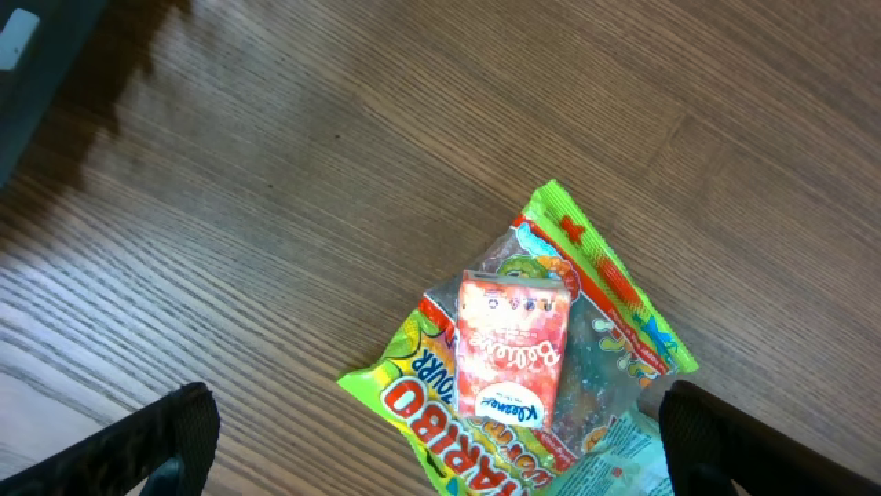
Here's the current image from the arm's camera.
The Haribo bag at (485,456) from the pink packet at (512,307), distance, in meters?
0.098 meters.
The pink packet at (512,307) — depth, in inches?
8.2 inches.
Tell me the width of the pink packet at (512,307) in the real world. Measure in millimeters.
50 millimeters.
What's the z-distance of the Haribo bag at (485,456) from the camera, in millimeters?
249 millimeters.
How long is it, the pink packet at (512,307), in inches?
2.8 inches.
